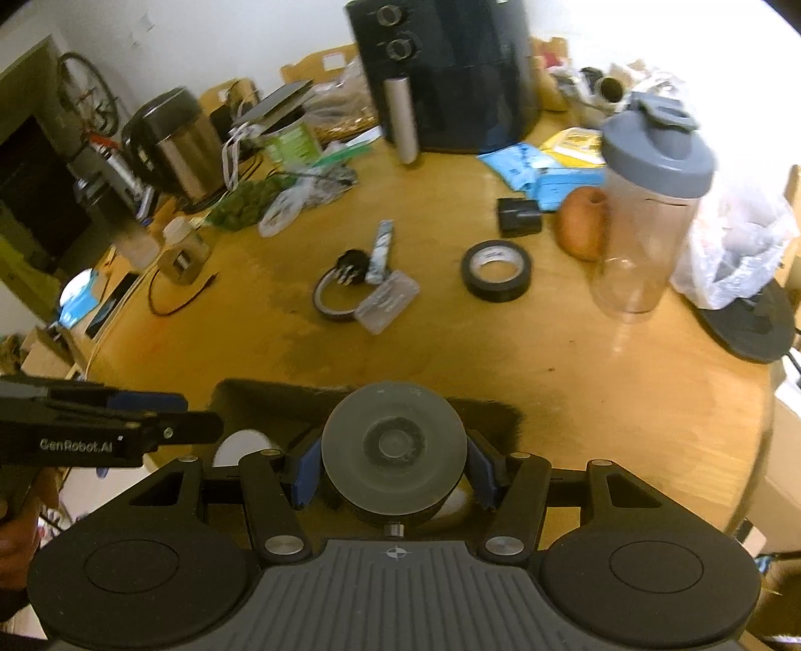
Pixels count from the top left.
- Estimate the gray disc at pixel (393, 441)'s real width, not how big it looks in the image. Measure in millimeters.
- 47 mm
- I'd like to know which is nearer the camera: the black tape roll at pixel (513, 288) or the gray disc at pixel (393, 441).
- the gray disc
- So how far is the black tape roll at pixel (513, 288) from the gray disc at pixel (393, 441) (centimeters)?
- 25.7 cm
